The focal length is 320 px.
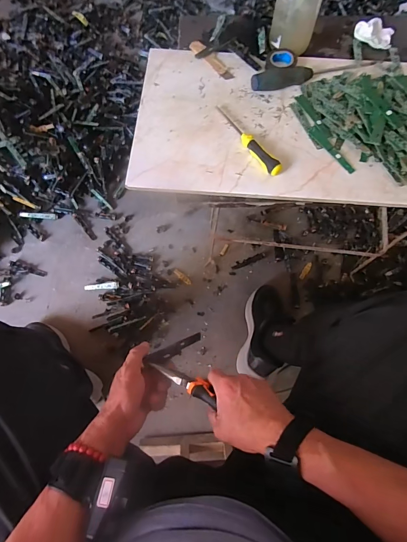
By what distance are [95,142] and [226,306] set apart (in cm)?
61.3

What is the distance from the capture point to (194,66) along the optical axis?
540mm

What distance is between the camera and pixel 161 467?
0.43 meters

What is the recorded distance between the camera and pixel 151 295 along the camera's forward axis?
84.4cm

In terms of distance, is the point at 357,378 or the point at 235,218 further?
the point at 235,218

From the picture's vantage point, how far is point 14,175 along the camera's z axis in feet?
2.84

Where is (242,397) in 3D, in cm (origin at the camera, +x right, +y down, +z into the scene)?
(4.5, 14.5, 36.3)

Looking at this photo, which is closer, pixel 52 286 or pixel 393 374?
pixel 393 374

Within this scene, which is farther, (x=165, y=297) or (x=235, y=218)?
(x=235, y=218)

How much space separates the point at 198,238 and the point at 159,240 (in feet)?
0.36

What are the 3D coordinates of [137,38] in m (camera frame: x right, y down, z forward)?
(-0.235, -0.826, 1.125)

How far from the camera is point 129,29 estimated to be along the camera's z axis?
113.4cm

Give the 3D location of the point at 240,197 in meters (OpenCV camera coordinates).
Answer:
(0.056, -0.110, 0.472)

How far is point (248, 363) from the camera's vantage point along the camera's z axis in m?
0.71

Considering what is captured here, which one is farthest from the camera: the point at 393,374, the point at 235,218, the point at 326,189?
the point at 235,218

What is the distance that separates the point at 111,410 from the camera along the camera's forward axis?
1.213 ft

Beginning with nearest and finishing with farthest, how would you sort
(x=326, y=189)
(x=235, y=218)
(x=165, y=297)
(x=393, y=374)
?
(x=393, y=374), (x=326, y=189), (x=165, y=297), (x=235, y=218)

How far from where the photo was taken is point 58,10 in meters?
1.11

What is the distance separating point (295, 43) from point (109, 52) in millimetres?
815

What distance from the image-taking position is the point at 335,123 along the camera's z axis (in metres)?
0.49

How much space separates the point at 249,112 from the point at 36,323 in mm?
686

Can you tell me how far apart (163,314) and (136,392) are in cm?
43.7

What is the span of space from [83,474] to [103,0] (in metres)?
1.49
